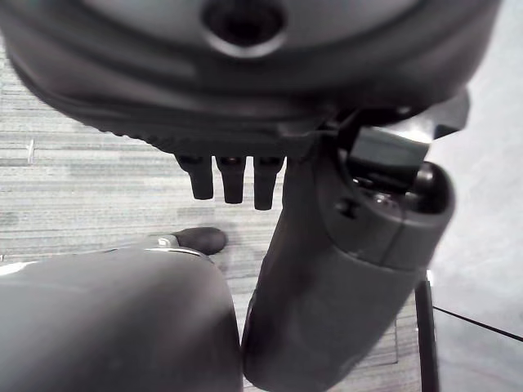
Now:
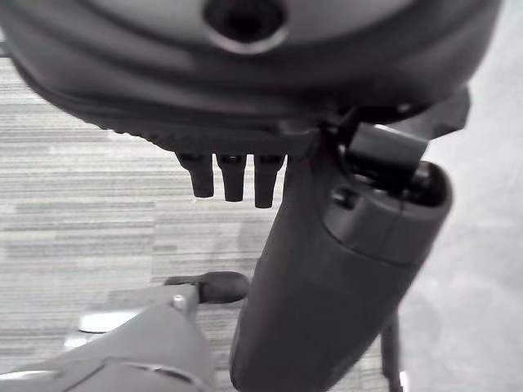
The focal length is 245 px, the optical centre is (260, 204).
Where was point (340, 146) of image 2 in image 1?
on the gripper
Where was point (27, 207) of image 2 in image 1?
out of view
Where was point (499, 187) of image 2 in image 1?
hidden
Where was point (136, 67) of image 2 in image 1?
on the gripper
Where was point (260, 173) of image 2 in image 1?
on the gripper
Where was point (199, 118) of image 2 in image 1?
on the gripper
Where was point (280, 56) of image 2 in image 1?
on the gripper
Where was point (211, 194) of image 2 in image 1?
on the gripper
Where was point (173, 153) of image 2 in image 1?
on the gripper
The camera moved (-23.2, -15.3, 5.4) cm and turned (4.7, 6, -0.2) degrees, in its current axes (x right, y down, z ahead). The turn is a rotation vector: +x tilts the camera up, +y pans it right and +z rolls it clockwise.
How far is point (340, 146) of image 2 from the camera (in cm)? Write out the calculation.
Match in image 1: it moves with the camera, so can't triangulate
Depth by eye ≈ 8.1 cm
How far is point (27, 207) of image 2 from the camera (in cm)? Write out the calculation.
Match in image 1: out of view, so can't triangulate
Depth by eye ≈ 35.5 cm
